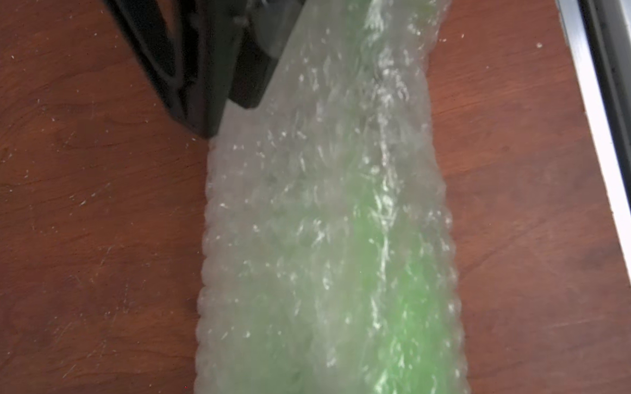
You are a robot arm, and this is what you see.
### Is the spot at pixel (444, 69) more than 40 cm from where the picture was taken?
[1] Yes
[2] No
[2] No

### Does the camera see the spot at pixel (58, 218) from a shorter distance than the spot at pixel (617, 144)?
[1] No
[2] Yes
[1] No

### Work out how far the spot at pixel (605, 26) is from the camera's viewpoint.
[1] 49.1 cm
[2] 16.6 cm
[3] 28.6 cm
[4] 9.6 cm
[2] 16.6 cm

